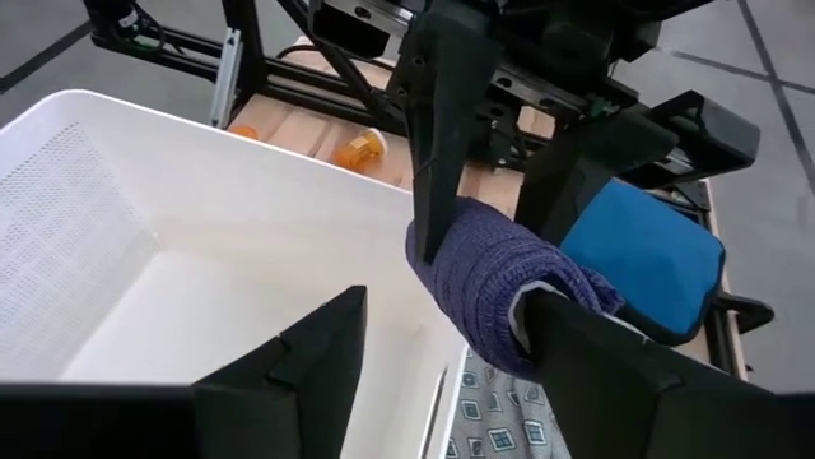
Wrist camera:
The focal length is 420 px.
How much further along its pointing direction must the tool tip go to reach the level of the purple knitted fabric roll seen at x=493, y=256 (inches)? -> approximately 0.5 inches
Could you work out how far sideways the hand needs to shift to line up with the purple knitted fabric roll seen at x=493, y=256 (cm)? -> 1.4 centimeters right
